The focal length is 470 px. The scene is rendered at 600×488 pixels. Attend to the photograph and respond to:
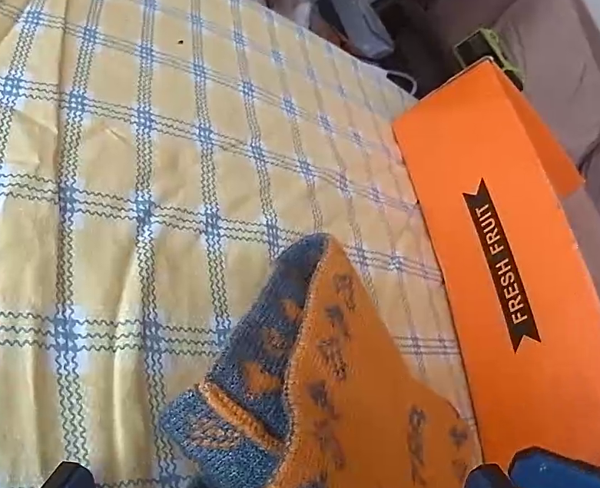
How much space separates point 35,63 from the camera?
0.515 ft

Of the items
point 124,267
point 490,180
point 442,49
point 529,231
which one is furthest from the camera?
point 442,49

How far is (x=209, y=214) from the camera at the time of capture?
0.18 m

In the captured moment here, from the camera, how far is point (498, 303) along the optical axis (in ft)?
0.81

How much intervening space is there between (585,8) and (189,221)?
3.943 ft

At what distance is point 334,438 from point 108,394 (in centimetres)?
6.4

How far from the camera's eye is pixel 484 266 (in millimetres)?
259

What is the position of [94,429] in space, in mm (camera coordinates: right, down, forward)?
(-55, 48, 112)

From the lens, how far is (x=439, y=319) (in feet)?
0.87

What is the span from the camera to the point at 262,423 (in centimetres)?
10.3

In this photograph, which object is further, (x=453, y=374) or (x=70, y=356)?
(x=453, y=374)

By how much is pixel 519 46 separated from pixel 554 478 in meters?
0.94

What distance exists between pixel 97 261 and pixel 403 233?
190 millimetres

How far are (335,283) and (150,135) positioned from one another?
9.4 centimetres

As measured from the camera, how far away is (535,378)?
21.7 cm

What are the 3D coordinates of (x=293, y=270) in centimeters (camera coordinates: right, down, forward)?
(-0.2, 0.8, 15.5)

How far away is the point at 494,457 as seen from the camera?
226 mm

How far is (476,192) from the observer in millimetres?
274

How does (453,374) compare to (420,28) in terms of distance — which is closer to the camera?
(453,374)

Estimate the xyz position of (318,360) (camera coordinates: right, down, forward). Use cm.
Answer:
(0.5, 3.2, 12.8)

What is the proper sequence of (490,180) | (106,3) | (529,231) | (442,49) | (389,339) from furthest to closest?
(442,49) → (490,180) → (529,231) → (106,3) → (389,339)

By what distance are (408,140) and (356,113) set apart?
4.5 centimetres

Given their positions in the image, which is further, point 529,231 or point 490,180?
point 490,180
